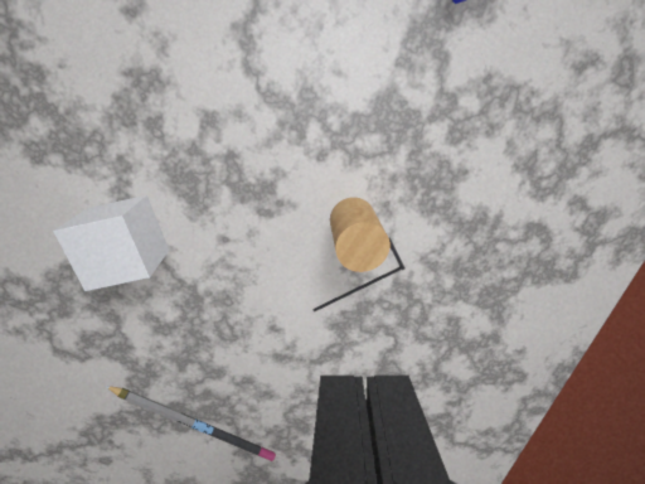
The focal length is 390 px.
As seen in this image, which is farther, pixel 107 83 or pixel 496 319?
pixel 496 319

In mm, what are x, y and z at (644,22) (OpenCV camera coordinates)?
(174, -119, 211)

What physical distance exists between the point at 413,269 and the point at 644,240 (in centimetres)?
15.8

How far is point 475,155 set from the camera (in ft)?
0.774

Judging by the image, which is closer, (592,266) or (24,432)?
(592,266)

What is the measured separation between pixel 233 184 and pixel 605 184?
0.763 feet

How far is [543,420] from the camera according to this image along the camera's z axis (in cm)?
127.4

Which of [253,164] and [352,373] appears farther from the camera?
[352,373]

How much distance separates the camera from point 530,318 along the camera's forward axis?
28.7 cm

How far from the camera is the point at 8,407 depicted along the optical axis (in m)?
0.293

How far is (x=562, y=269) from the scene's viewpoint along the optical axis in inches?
10.69

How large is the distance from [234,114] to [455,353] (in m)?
0.229

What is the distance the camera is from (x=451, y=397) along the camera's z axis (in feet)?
1.032

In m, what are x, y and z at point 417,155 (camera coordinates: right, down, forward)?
(0.057, -0.051, 0.234)

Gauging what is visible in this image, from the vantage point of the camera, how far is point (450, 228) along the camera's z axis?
254mm

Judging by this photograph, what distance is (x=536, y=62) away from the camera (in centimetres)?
21.7

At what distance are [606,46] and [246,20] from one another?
0.196 metres
